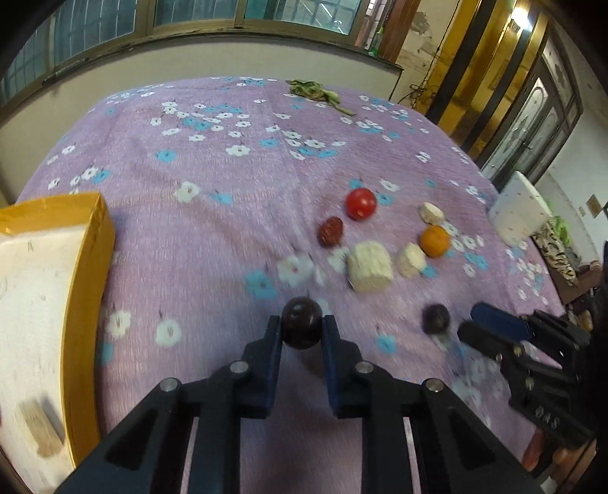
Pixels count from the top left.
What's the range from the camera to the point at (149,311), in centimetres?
I'd estimate 12.8cm.
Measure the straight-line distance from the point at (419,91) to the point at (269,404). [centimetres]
~163.2cm
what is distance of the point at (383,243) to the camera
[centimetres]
Estimated at 20.0cm.
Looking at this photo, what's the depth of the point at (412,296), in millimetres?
The camera is 177mm from the point at (412,296).
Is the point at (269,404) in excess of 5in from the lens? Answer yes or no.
No
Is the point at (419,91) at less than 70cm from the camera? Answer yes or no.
No
